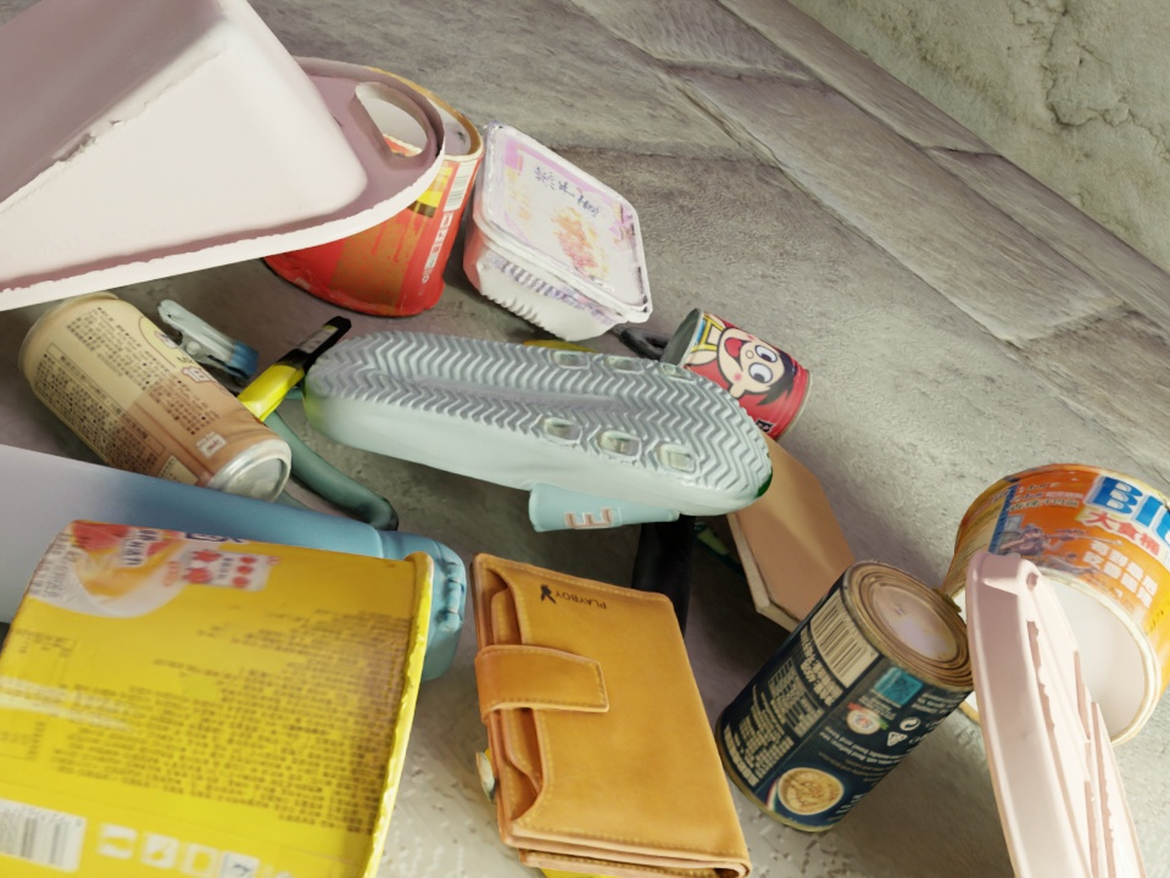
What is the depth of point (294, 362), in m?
0.567
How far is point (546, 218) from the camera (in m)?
0.756
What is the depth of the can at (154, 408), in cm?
48.9
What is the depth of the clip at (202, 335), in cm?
55.4
